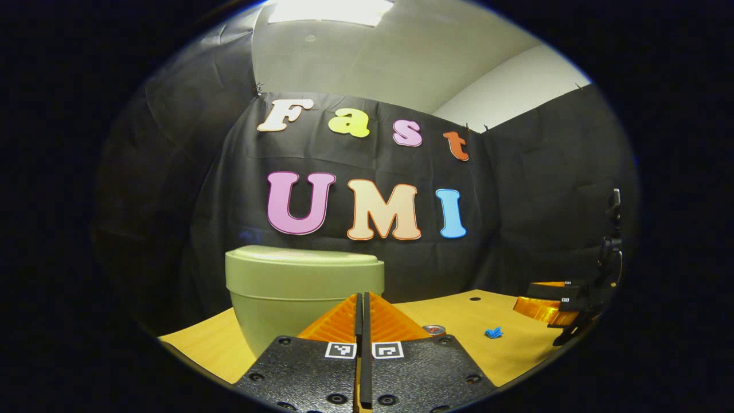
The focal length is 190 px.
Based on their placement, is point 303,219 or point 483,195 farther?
point 483,195

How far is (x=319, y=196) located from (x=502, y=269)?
3.184 ft

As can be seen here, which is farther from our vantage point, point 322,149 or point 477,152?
point 477,152

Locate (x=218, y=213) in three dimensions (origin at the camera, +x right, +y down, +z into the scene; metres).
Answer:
(-0.627, 0.008, 0.604)

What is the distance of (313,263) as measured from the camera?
6.48 inches

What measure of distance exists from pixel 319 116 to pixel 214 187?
651mm

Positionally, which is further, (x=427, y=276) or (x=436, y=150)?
(x=436, y=150)

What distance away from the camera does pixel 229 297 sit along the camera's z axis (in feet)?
1.789

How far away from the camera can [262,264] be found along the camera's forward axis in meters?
0.143

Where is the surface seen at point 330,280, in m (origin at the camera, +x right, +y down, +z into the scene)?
(-0.034, 0.077, 0.168)

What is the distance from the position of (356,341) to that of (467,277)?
0.951m

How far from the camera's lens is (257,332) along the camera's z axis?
128mm

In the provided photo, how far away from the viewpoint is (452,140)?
954mm

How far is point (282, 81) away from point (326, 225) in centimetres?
187.2

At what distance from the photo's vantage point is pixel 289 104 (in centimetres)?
79.7

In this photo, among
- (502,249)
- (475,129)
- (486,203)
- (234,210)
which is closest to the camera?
(234,210)

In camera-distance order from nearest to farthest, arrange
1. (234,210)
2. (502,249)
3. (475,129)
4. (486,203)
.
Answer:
1. (234,210)
2. (502,249)
3. (486,203)
4. (475,129)

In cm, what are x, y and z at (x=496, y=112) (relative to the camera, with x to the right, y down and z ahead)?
(99.2, -85.2, 91.3)

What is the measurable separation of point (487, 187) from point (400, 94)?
146.8 cm

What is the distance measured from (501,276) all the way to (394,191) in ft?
2.444

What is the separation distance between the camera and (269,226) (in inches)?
25.55

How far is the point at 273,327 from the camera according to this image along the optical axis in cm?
13.6

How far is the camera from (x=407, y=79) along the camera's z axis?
1334mm
